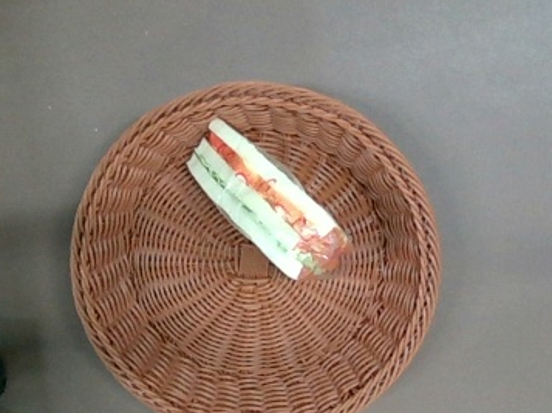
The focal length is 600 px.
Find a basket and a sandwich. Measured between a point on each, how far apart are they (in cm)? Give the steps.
Basket: pixel (229, 344), depth ≈ 53.1 cm
Sandwich: pixel (265, 200), depth ≈ 41.9 cm
Gap across the image ≈ 12.4 cm
Depth gap = 53.1 - 41.9 = 11.2 cm
Total distance = √(gap across the image² + depth gap²) = √(12.4² + 11.2²) = 16.7 cm
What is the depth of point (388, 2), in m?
0.48
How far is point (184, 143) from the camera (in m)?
0.48
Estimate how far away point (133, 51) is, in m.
0.49
